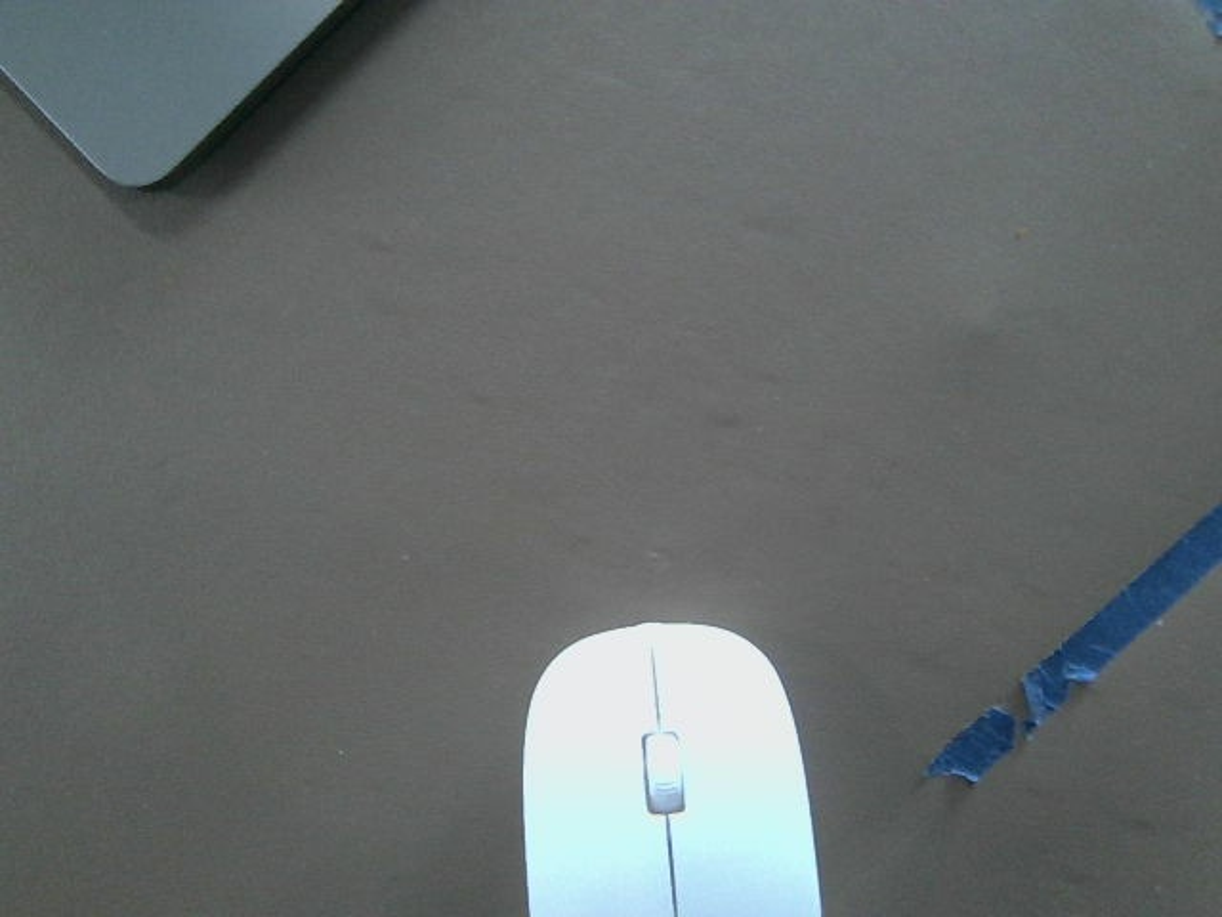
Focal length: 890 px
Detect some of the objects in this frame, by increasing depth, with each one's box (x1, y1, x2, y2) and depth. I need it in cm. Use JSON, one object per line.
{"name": "white computer mouse", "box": [523, 625, 821, 917], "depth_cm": 17.4}
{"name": "gray laptop", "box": [0, 0, 353, 185], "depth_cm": 19.0}
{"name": "blue tape strip", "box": [926, 504, 1222, 783], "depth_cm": 19.4}

